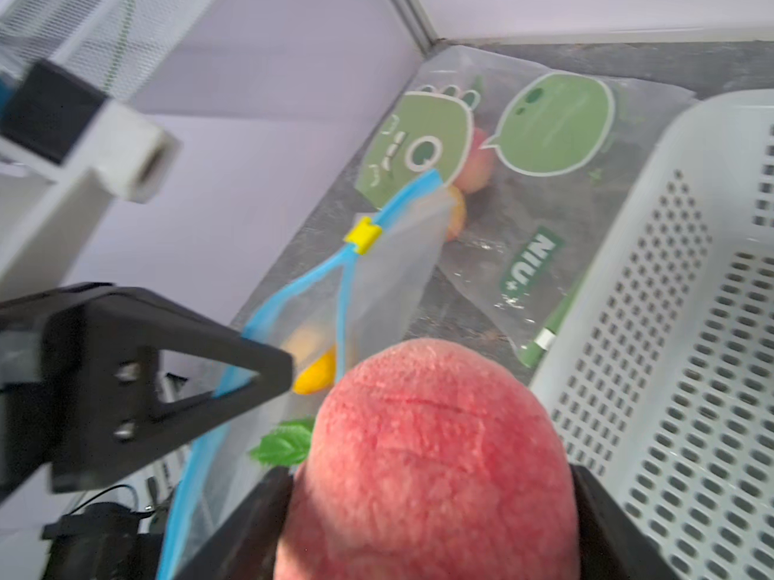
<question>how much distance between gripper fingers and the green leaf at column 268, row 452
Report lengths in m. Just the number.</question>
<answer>0.067</answer>
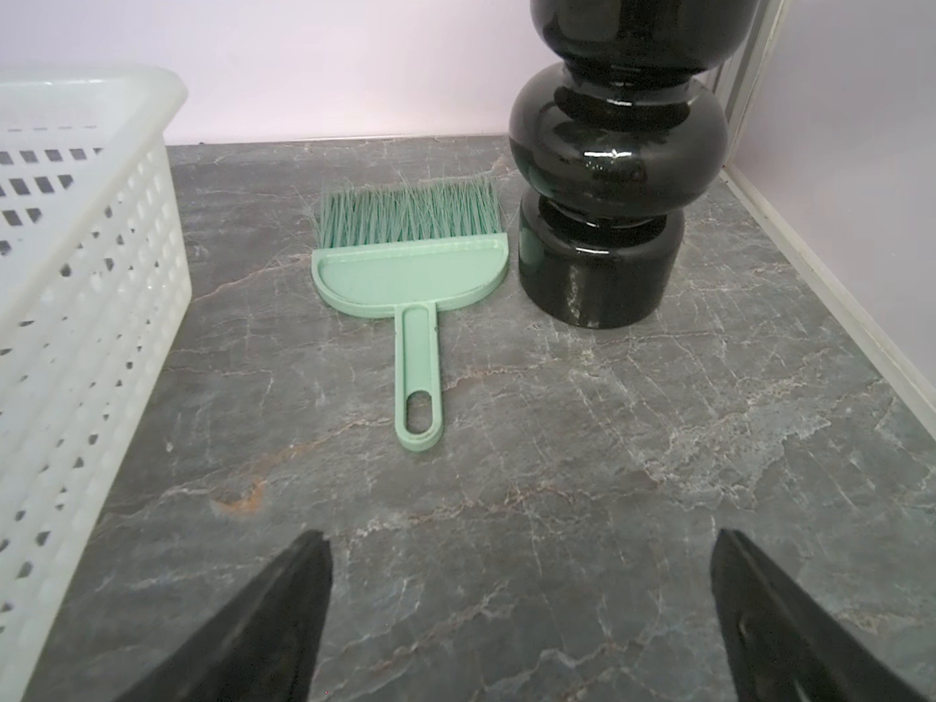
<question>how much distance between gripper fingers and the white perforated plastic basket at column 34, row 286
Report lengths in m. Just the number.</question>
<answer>0.141</answer>
